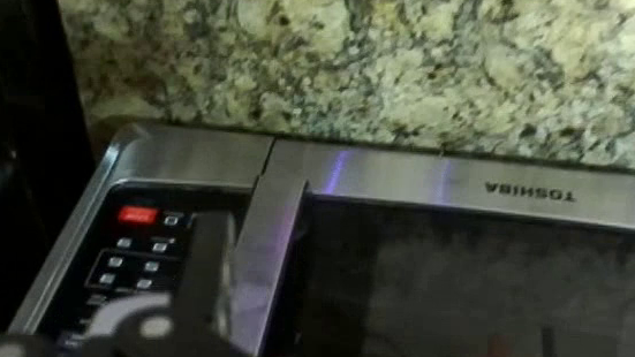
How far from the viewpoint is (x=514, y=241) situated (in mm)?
457

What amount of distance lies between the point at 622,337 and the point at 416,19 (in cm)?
20.0

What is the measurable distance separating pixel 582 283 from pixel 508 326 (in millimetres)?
49

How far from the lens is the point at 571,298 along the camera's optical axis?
43.1 cm

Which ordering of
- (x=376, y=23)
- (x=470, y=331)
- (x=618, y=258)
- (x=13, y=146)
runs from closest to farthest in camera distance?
(x=470, y=331) → (x=618, y=258) → (x=376, y=23) → (x=13, y=146)

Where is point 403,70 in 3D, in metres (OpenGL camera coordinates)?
(0.051, 0.064, -0.499)

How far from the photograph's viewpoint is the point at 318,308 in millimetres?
427

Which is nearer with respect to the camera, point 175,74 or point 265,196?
point 265,196

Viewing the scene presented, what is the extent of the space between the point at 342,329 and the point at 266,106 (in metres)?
0.173

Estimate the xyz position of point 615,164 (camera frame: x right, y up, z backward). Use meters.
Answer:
(0.182, 0.009, -0.518)

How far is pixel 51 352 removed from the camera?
0.109m

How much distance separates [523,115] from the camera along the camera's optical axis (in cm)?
50.6

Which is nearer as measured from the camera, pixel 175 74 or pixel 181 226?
pixel 181 226

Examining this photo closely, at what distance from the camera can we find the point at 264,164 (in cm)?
49.7

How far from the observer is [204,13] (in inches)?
19.49

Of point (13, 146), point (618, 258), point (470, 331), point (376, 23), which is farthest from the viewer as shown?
point (13, 146)

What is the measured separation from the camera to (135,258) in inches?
17.54

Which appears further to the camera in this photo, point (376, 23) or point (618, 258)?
point (376, 23)

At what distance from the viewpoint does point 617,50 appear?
46.6cm

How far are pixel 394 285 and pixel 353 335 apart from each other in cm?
3.8

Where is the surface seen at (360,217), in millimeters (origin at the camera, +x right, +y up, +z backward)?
(24, -21, -469)

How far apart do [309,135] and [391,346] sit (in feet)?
0.578

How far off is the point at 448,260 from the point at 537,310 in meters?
0.052
